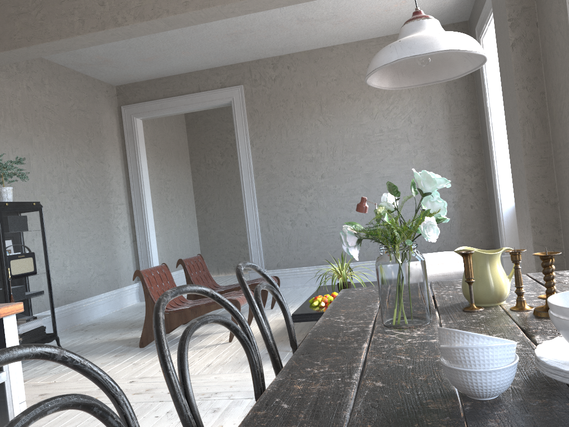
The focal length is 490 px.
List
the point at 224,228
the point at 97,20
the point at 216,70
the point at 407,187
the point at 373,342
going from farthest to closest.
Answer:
the point at 224,228 > the point at 216,70 > the point at 407,187 > the point at 97,20 > the point at 373,342

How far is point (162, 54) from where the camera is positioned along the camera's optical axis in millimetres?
6368

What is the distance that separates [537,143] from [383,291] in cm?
271

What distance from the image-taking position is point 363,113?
6.74 meters

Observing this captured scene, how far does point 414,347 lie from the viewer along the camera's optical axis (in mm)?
1112

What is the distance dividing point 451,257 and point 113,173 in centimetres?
499

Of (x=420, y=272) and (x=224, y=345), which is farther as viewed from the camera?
(x=224, y=345)

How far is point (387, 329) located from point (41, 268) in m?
4.45

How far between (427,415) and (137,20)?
4.15 m

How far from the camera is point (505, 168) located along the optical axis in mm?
5569

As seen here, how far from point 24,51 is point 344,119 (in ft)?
12.7

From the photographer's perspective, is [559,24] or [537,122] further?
[537,122]

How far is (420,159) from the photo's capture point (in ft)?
21.7

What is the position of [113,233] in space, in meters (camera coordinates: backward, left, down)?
(-7.03, 2.74, 0.28)

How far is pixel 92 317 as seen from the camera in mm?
6338

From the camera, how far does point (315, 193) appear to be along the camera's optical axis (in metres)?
6.90

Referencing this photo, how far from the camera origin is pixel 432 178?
1287 millimetres

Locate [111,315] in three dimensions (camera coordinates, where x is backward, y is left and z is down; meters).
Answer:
(-6.49, 2.55, 1.34)

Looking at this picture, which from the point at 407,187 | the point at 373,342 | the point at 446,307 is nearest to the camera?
the point at 373,342

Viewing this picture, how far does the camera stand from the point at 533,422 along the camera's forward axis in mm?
693

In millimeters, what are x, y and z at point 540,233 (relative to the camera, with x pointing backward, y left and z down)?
(-3488, -1663, 144)

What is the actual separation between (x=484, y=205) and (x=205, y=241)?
5501 millimetres

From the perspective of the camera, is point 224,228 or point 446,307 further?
point 224,228
